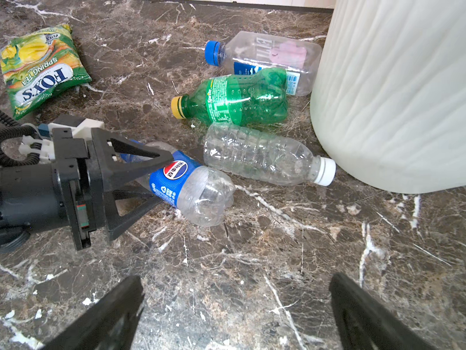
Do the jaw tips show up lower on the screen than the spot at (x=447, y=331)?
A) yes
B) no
B) no
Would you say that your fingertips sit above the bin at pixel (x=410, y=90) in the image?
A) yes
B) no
B) no
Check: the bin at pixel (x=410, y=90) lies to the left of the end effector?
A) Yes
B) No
B) No
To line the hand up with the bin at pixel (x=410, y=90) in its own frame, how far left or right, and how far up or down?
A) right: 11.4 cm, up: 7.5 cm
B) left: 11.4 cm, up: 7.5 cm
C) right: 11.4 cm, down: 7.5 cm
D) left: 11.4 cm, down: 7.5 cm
A) right: 11.4 cm, up: 7.5 cm
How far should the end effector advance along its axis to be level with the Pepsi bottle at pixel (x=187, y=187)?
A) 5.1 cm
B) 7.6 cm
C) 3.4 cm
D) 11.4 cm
D) 11.4 cm
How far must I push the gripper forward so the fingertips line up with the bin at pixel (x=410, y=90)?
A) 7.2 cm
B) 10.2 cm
A) 7.2 cm
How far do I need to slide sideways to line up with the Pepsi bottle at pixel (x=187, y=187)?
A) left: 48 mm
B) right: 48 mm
A) left: 48 mm
